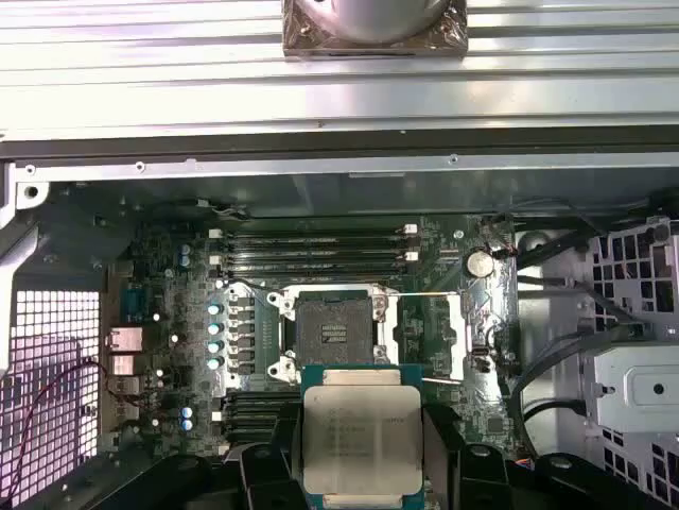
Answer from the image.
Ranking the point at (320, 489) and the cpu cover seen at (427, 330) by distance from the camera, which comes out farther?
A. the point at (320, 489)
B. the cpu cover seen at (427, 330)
B
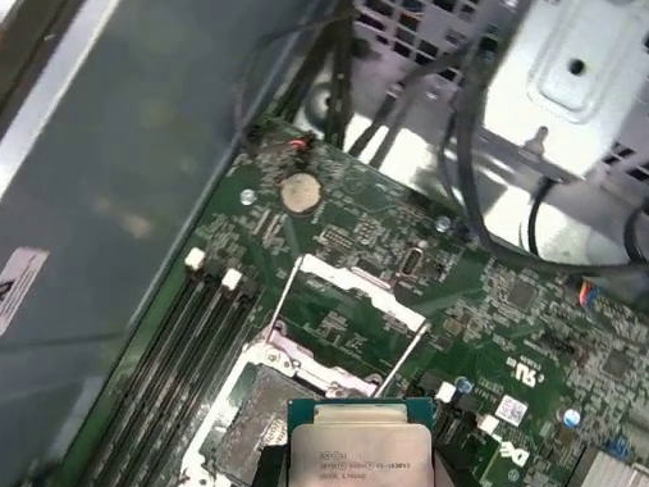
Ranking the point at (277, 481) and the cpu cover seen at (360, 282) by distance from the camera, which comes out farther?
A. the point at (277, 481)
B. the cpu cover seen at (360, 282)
B
